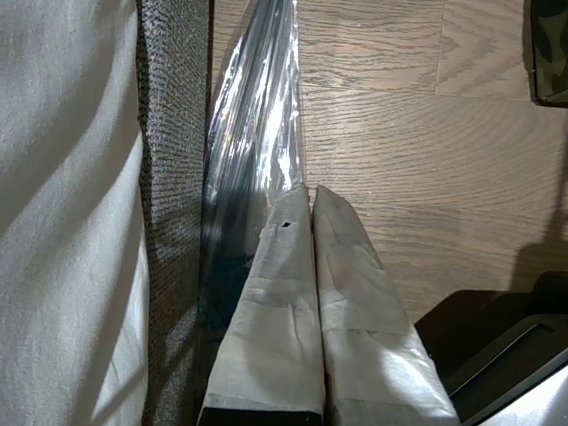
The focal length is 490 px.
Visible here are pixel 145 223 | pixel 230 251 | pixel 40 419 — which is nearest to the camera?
pixel 40 419

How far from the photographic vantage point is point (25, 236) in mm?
158

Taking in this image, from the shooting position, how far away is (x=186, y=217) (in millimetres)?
389

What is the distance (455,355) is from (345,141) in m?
0.318

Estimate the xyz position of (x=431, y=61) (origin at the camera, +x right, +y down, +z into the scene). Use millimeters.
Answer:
(173, -178, 588)

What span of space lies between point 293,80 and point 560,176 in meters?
0.346

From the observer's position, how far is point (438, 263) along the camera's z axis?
2.072 feet

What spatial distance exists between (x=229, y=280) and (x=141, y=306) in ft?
0.986

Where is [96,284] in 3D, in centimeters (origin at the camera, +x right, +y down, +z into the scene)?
(-8.1, 3.1, 20.7)

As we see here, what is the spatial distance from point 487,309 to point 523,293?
0.051 m

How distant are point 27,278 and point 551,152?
611mm

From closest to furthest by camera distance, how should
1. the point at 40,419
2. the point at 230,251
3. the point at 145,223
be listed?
the point at 40,419 → the point at 145,223 → the point at 230,251

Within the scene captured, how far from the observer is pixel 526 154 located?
0.605 m

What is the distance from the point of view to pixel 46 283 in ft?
0.565

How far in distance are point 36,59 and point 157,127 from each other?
0.136 metres

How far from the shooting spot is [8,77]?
0.476 feet

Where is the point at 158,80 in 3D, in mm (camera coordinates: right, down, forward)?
(-75, -79, 289)

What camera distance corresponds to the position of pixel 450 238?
626mm

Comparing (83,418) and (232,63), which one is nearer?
(83,418)

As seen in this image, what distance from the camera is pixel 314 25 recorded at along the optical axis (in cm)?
58.1

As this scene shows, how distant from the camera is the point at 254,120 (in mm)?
555

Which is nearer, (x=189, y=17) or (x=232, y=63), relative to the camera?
(x=189, y=17)

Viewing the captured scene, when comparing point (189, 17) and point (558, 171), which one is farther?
point (558, 171)
